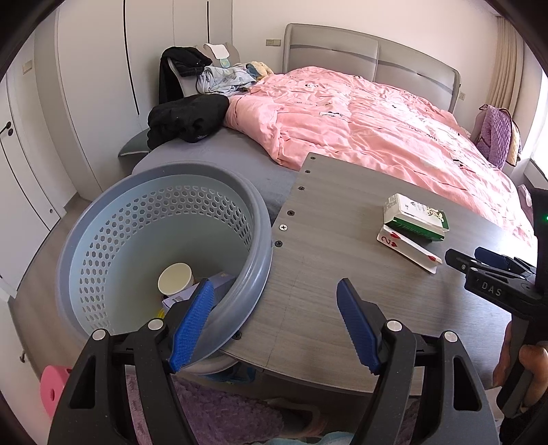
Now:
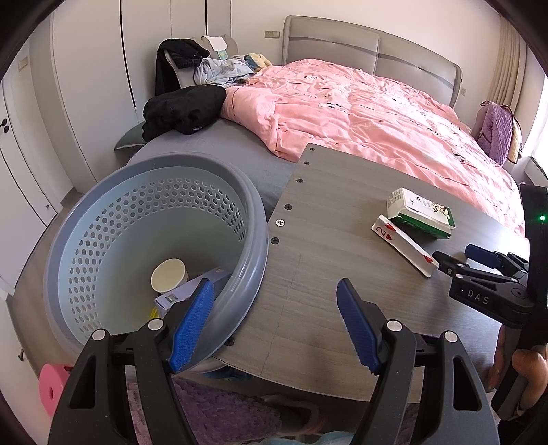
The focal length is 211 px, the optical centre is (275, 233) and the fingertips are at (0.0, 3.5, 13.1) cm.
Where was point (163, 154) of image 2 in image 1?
[170, 163]
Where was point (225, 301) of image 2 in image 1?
[230, 301]
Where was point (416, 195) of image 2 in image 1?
[411, 200]
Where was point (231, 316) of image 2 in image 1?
[236, 315]
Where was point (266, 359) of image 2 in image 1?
[271, 351]
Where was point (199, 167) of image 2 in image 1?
[205, 175]
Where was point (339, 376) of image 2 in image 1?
[342, 368]
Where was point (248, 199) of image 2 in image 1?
[253, 205]
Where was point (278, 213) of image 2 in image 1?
[281, 219]
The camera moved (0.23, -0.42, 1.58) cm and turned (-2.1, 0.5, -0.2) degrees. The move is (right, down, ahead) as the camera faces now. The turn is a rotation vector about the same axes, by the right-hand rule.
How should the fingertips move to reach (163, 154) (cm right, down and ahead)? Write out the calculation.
Match in image 1: (170, 163)
Lens distortion: too large to triangulate
Estimated depth ≈ 23.6 cm
Right of the camera ≈ -14.7 cm
Down from the camera ≈ -10.4 cm
Offset = (right, down, depth) − fingertips = (-14.7, -10.4, 23.6) − (0.0, 3.5, 13.1) = (-14.7, -13.9, 10.5) cm
Would the fingertips close on that exact spot? no
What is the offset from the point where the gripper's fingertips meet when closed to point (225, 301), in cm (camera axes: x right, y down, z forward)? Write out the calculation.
Match in image 1: (230, 301)
Lens distortion: small
Corrected for the turn = (230, 301) rotated by (2.1, -0.5, 0.2) degrees = (228, 293)
Disparity in y = 293 − 301 = -8 px, too small to triangulate
Estimated depth ≈ 12.5 cm
Right of the camera ≈ -3.1 cm
Down from the camera ≈ 4.2 cm
Offset = (right, down, depth) − fingertips = (-3.1, 4.2, 12.5) − (0.0, 3.5, 13.1) = (-3.1, 0.7, -0.6) cm
Would the fingertips close on that exact spot? maybe
